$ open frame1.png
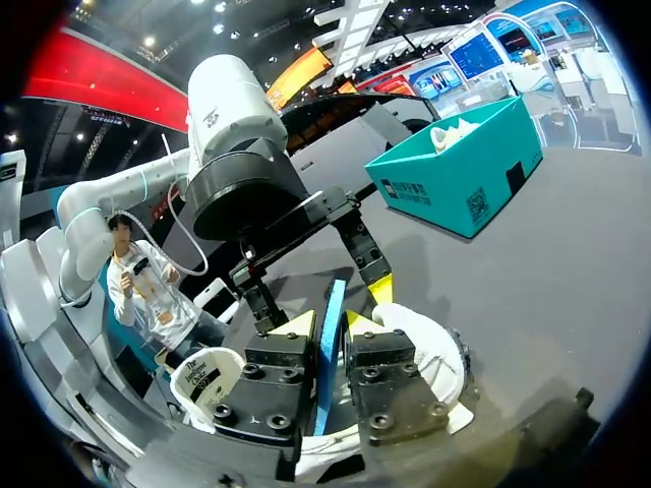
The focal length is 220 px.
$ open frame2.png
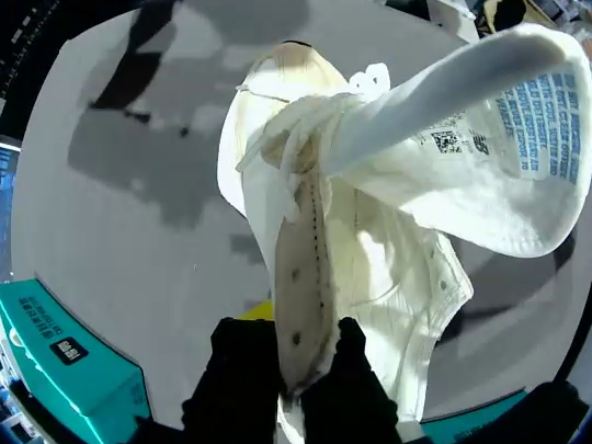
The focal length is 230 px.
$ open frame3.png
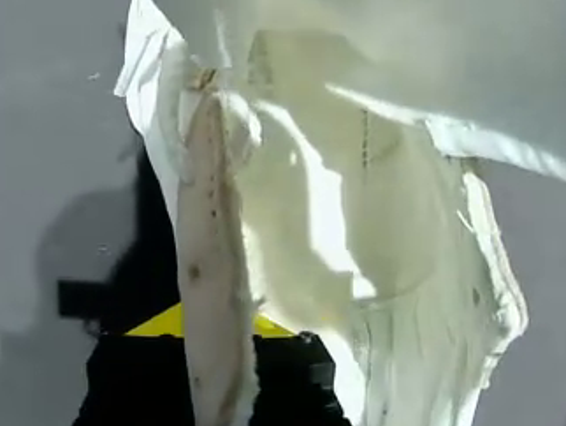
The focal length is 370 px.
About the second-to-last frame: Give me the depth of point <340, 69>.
22.0 centimeters.
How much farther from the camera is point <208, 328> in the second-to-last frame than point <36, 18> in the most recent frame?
9.9 centimeters.
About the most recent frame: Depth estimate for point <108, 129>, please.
14.4 centimeters.
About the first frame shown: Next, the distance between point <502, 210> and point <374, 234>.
31.5 centimeters.
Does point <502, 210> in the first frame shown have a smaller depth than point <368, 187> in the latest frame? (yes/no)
No.
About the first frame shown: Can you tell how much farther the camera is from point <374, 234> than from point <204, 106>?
35.9 centimeters.
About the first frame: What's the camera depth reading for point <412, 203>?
42.7 centimeters.
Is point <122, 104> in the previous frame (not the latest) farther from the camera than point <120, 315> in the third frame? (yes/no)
Yes.
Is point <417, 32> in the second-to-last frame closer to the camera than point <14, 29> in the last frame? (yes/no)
No.
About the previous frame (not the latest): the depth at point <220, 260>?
23.0 centimeters.
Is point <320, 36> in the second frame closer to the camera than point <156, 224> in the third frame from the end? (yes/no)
Yes.
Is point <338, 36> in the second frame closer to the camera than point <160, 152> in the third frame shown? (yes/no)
No.
